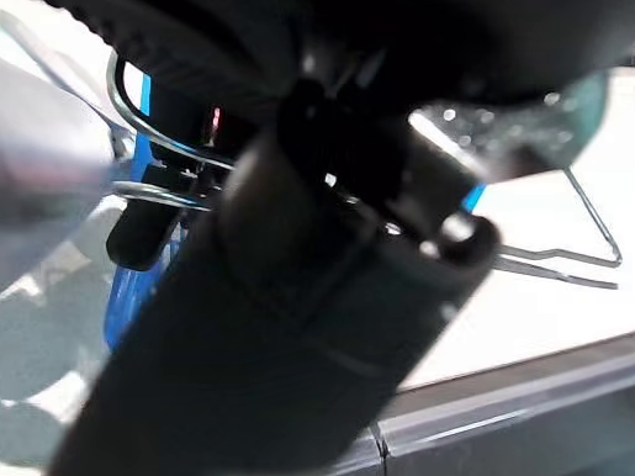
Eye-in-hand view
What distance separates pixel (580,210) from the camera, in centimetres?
Approximately 69.6 centimetres
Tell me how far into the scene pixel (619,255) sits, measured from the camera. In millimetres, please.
Approximately 737 millimetres
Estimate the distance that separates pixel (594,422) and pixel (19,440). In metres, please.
Approximately 0.872 metres
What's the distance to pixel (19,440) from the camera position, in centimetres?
Approximately 49.0 centimetres
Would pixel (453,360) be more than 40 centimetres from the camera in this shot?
Yes
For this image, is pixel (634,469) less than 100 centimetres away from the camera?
Yes
